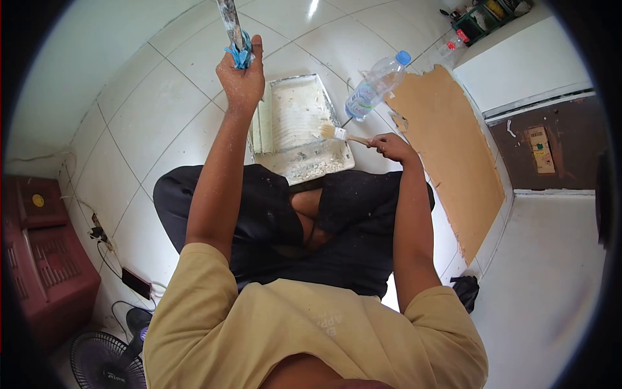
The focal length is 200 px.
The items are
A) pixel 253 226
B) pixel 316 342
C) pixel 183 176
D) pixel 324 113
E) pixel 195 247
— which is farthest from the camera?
pixel 324 113

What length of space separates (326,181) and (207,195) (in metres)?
0.319

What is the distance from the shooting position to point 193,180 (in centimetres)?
35.5

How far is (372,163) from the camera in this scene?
661 mm

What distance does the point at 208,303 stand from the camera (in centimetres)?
21.7

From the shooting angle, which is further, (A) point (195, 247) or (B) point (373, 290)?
(B) point (373, 290)

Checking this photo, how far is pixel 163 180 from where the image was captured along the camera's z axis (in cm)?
33.5

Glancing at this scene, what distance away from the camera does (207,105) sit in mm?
569

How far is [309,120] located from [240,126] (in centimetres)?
33.7

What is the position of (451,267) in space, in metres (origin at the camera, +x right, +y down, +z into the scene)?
(0.719, 0.340, 0.765)

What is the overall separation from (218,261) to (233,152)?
18.3 cm

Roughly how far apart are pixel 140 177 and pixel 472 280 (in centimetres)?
160.7

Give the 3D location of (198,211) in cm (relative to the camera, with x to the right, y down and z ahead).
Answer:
(-18.8, 2.0, 30.6)

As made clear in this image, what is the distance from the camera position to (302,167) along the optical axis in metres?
0.619

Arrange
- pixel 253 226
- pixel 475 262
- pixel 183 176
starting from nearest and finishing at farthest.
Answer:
1. pixel 183 176
2. pixel 253 226
3. pixel 475 262

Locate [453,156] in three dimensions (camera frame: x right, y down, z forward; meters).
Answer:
(0.663, -0.195, 0.712)

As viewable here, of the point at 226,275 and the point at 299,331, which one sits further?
the point at 226,275

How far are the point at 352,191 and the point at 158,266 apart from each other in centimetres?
69.3

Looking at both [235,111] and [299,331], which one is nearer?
[299,331]

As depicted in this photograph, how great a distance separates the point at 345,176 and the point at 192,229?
393mm

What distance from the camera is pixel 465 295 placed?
28.17 inches

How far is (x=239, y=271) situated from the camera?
0.413 metres

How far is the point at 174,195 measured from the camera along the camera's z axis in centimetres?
32.5
